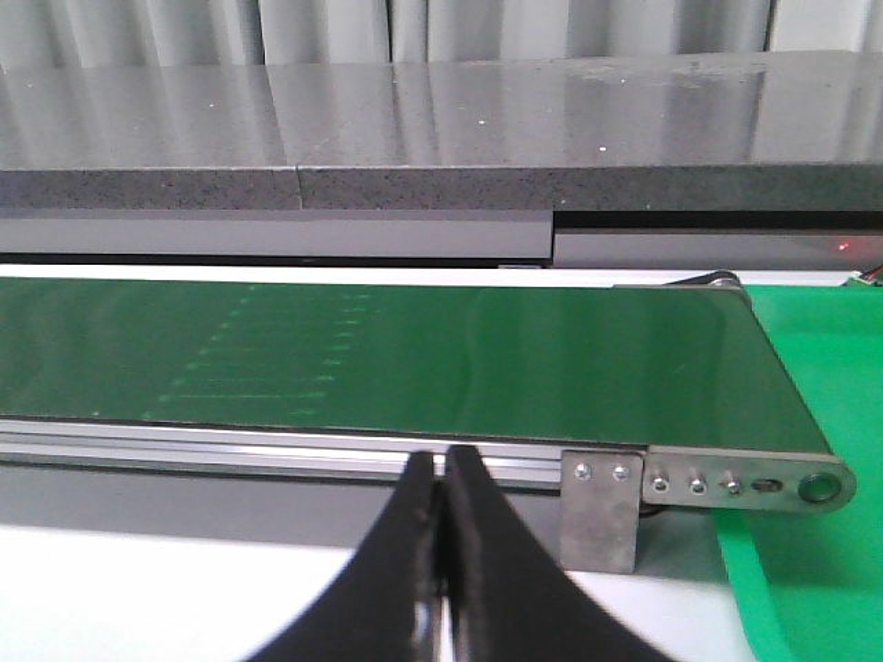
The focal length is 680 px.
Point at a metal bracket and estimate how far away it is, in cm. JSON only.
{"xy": [599, 479], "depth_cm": 29.4}
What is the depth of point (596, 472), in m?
0.29
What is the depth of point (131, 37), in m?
1.15
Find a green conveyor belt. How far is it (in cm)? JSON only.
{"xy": [805, 573], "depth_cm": 31.0}
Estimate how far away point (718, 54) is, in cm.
102.7
